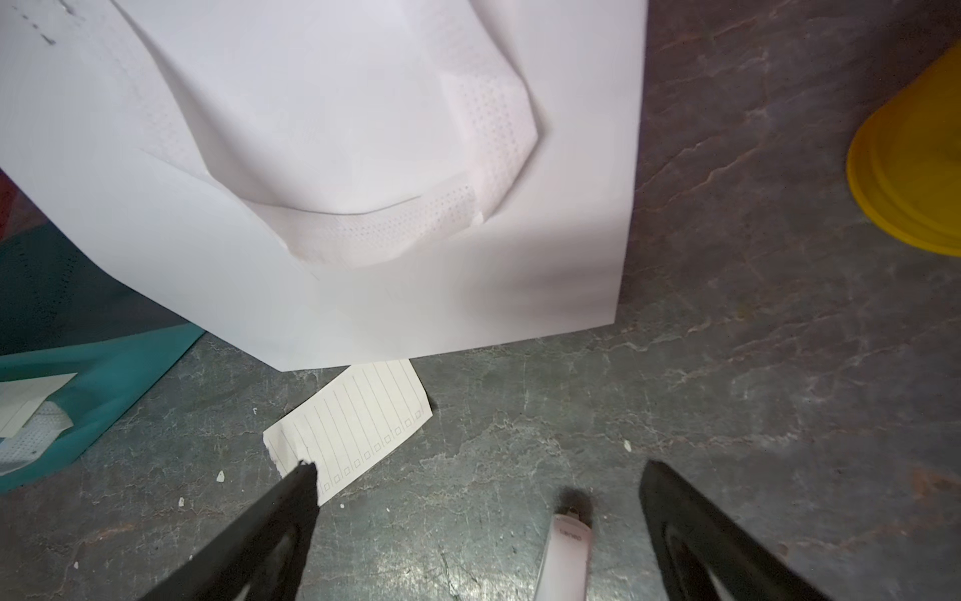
### is the gripper right of the white bag at (x=211, y=132)
a) No b) Yes
b) Yes

### What advance is still needed to bring the fingertips level with the white bag at (x=211, y=132)?
a) 6.6 centimeters b) 3.7 centimeters c) 2.0 centimeters d) 11.9 centimeters
a) 6.6 centimeters

### wrist cam says up or down from the gripper axis for the white bag at (x=211, y=132)?
a) down b) up
b) up

